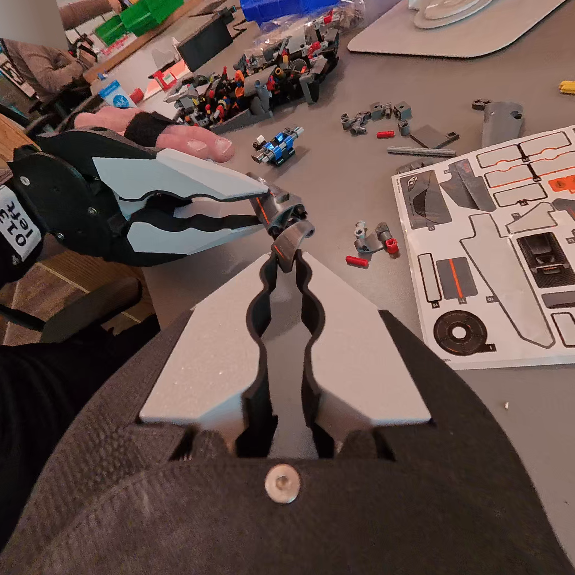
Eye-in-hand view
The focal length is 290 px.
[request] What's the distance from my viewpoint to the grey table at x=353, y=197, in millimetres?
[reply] about 242 mm
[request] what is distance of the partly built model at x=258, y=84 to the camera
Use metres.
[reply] about 0.362 m
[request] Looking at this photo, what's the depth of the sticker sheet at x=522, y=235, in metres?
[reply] about 0.161 m
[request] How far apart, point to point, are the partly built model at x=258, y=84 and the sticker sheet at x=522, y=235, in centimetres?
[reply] about 34.5 cm
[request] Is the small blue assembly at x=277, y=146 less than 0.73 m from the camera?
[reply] yes
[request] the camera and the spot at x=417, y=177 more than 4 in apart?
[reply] yes
